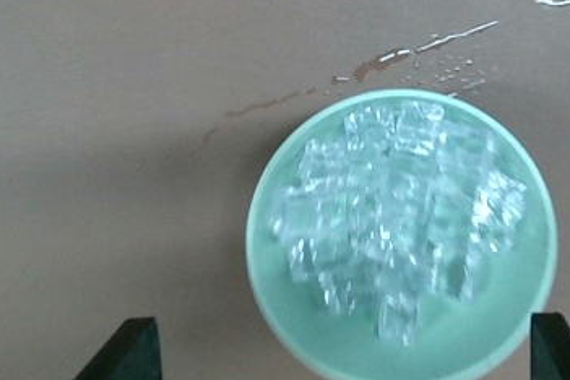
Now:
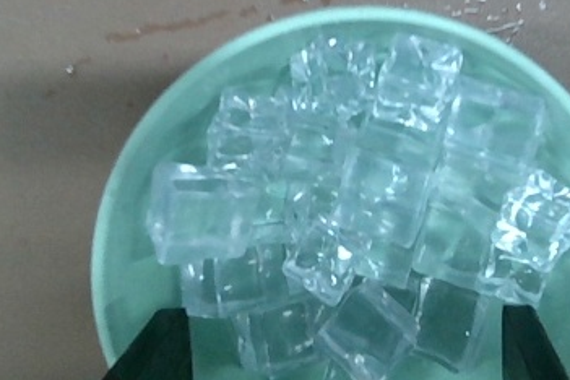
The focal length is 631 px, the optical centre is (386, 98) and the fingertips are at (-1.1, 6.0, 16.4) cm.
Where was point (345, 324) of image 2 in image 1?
[391, 276]
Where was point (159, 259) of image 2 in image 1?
[281, 243]
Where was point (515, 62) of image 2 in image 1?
[474, 114]
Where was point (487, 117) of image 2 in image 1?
[462, 143]
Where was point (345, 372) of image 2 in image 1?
[393, 306]
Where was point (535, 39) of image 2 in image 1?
[492, 90]
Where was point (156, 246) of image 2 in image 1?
[279, 235]
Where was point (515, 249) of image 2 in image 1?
[488, 221]
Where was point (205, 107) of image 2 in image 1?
[297, 152]
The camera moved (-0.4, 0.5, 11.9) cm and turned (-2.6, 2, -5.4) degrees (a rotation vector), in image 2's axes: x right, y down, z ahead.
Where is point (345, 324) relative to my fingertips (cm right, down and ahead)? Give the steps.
In image 1: (391, 276)
Lens distortion: small
Corrected for the turn = (391, 276) rotated by (2.6, -2, 5.4) degrees = (354, 244)
Disparity in y = 244 − 324 = -80 px
Pixels from centre = 244 − 98 = 146 px
Depth = (focal length × move down − pixels from centre × move ahead) / disparity = (631 × 0.5 − 146 × 11.9) / (-80) = (315.5 − 1737.4) / (-80) = -1421.9 / (-80) = 17.8 cm
Right of the camera = (x − centre x) × depth / focal length = (345 − 386) × 17.8 / 631 = -1.2 cm
Down from the camera = (y − centre y) × depth / focal length = (324 − 98) × 17.8 / 631 = 6.4 cm
From the fingertips = (right, down, depth) − fingertips = (-1.2, 6.4, 17.8) − (-1.1, 6.0, 16.4) = (-0.1, 0.4, 1.4) cm
Is that point where the fingertips would close? maybe
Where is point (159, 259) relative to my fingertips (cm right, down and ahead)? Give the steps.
In image 1: (281, 243)
Lens distortion: small
Corrected for the turn = (281, 243) rotated by (2.6, -2, 5.4) degrees = (247, 203)
Disparity in x = 247 − 159 = 88 px
Pixels from centre = 247 − 386 = -139 px
Depth = (focal length × move right − pixels from centre × move ahead) / disparity = (631 × (-0.4) − (-139) × 11.9) / 88 = (-252.4 − (-1654.1)) / 88 = 1401.7 / 88 = 15.9 cm
Right of the camera = (x − centre x) × depth / focal length = (159 − 386) × 15.9 / 631 = -5.7 cm
Down from the camera = (y − centre y) × depth / focal length = (259 − 98) × 15.9 / 631 = 4.1 cm
From the fingertips = (right, down, depth) − fingertips = (-5.7, 4.1, 15.9) − (-1.1, 6.0, 16.4) = (-4.6, -1.9, -0.5) cm
Is that point where the fingertips would close? no
